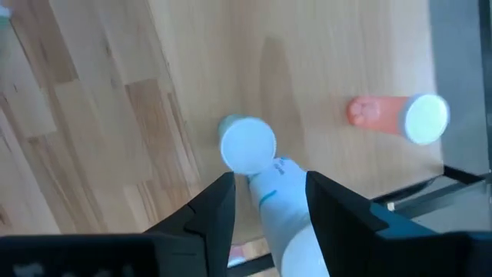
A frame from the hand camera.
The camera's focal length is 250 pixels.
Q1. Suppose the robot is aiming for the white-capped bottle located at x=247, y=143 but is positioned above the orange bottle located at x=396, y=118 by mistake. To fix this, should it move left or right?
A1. left

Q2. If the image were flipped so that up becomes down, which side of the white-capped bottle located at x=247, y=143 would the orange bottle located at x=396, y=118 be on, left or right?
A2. right

